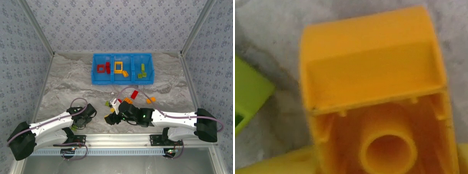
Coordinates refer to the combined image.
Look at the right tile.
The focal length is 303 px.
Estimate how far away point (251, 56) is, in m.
0.086
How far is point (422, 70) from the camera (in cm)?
6.5
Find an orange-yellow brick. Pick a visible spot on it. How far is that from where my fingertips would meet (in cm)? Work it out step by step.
Where the fingertips would meet: pixel (393, 160), depth ≈ 9.3 cm
Orange-yellow brick: pixel (374, 93), depth ≈ 6.3 cm
Forward = object depth - fingertip depth = 6.3 - 9.3 = -3.0 cm
Right of the fingertips ≈ -0.4 cm
Down from the fingertips ≈ -2.5 cm
Straight-line distance = √(forward² + right² + down²) = √((-3.0)² + (-0.4)² + (-2.5)²) = 3.9 cm
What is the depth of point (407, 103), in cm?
7.3
